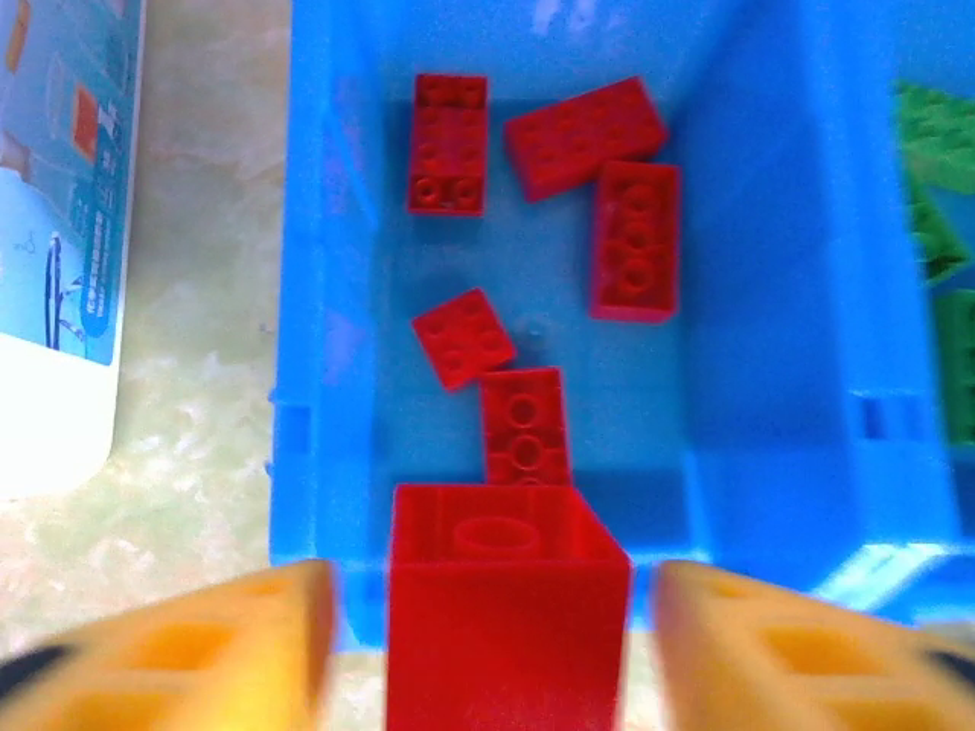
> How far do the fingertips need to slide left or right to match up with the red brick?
0.002 m right.
